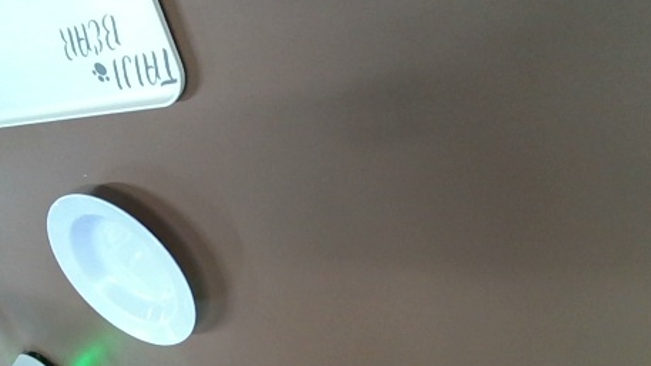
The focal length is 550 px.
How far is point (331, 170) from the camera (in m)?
0.449
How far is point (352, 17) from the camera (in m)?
0.369
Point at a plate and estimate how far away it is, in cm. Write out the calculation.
Pixel: (111, 259)
Edge pixels: (54, 203), (187, 336)
Size in pixels = √((187 − 54)² + (336 − 203)²) = 188 px
Actual size ≈ 21.6 cm
Distance = focal length × actual size / size in pixels = 550 × 21.6 / 188 = 63.2 cm
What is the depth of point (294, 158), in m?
0.461
